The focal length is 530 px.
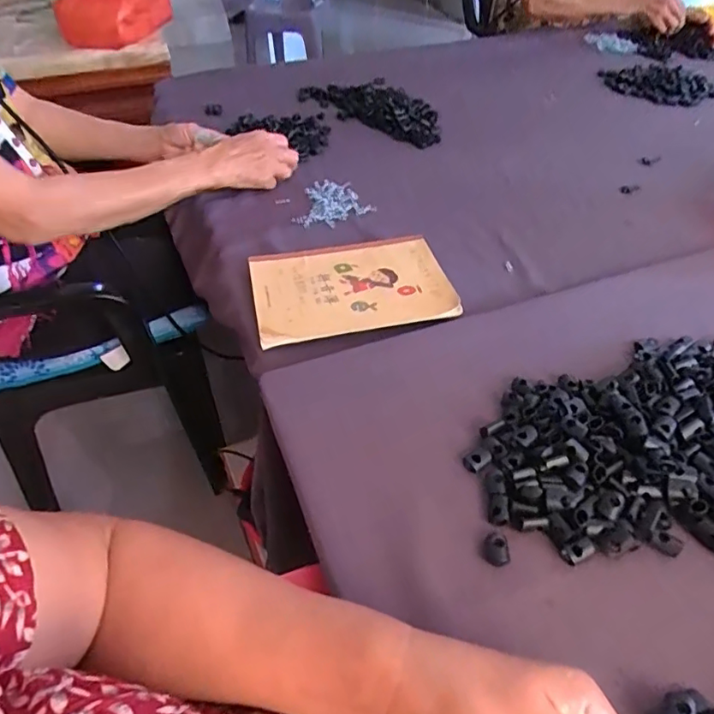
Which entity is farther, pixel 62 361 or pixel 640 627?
pixel 62 361

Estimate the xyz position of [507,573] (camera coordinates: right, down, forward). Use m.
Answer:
(0.100, 0.144, 0.353)

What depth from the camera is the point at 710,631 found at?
329 mm

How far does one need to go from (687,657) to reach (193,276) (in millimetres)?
660

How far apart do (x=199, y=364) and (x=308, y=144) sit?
42.0 centimetres

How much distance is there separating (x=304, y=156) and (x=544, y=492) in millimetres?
638

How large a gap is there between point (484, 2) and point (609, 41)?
2.351ft

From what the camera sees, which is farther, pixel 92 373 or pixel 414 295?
pixel 92 373

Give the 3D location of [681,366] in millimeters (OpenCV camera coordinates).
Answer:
(283, 9, 460)

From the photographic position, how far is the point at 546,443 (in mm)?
406

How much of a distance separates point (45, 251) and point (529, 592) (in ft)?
2.27

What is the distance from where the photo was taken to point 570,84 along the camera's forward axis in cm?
111.7

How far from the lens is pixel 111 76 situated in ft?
4.88

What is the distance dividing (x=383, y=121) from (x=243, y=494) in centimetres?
70.5

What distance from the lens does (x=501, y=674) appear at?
0.24 meters

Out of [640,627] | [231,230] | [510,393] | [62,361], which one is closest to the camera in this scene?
[640,627]

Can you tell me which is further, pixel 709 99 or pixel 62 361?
pixel 709 99

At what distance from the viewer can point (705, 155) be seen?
858mm

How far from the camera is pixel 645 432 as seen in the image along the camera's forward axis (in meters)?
0.40

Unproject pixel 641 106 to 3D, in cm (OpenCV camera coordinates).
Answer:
(54.6, -48.0, 101.4)

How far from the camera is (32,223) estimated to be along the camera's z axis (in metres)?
0.56

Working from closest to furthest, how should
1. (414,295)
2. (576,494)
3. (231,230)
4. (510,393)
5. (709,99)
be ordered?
(576,494)
(510,393)
(414,295)
(231,230)
(709,99)

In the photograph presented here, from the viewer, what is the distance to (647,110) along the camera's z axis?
3.285ft
